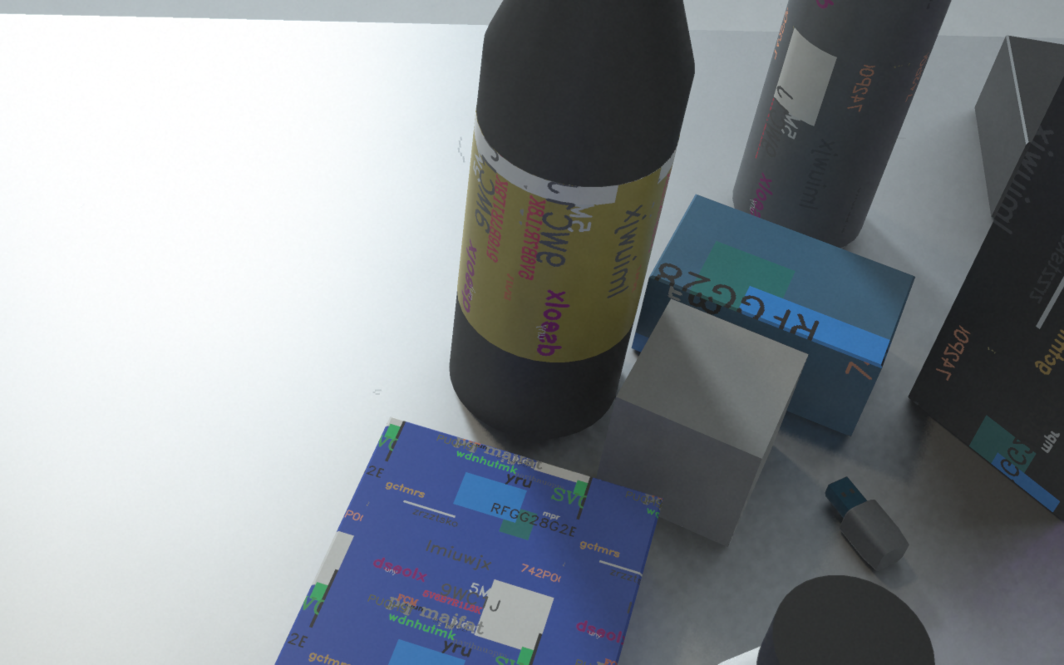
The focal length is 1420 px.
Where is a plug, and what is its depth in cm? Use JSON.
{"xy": [867, 525], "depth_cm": 45.5}
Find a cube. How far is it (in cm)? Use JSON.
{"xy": [700, 418], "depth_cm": 43.1}
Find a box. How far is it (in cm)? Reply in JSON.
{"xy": [785, 302], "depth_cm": 48.2}
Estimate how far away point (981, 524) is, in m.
0.48
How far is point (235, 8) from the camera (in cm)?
215.9
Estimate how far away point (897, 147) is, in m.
0.61
